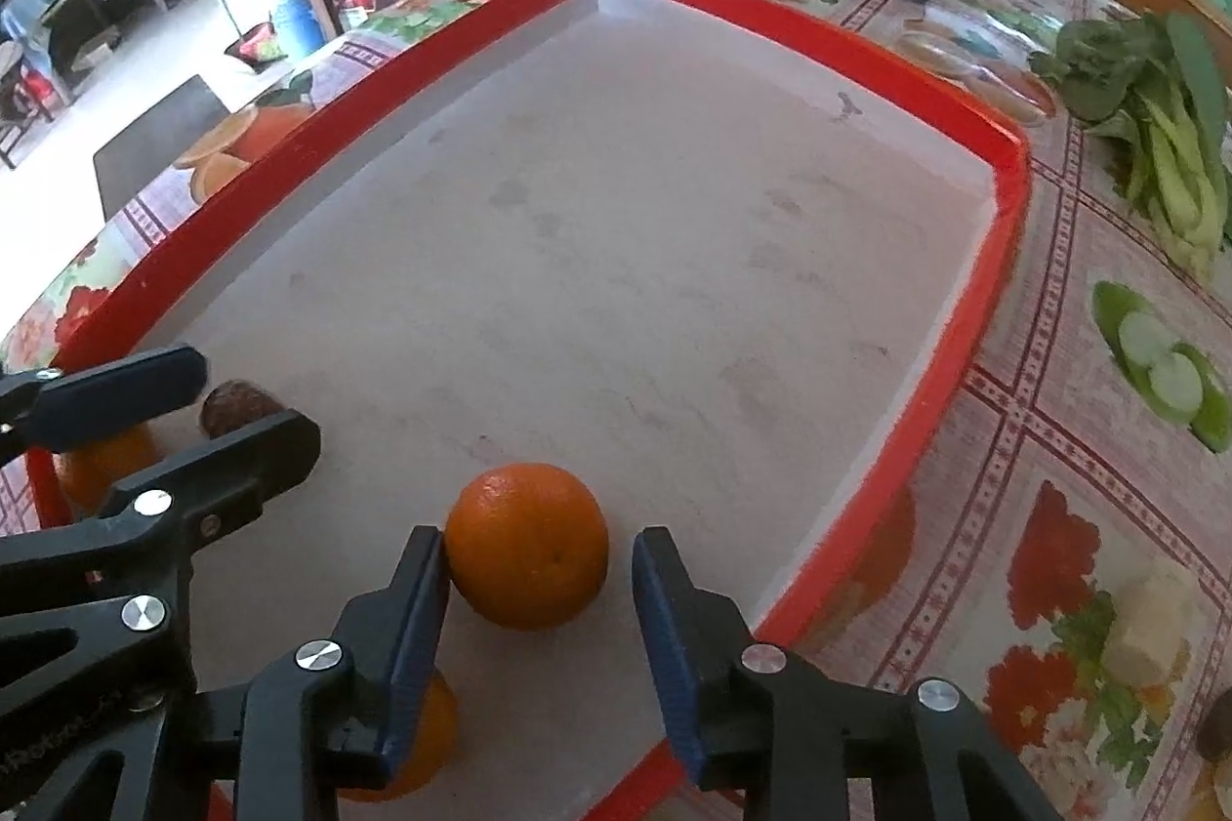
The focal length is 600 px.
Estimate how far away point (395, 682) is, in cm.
7.5
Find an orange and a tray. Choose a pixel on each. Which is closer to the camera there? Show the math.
Orange: pixel (524, 529), depth ≈ 10.9 cm
Tray: pixel (643, 229), depth ≈ 17.0 cm
Compare the depths: 10.9 < 17.0
Closer: orange
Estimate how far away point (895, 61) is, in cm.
15.7
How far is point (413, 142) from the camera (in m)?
0.21
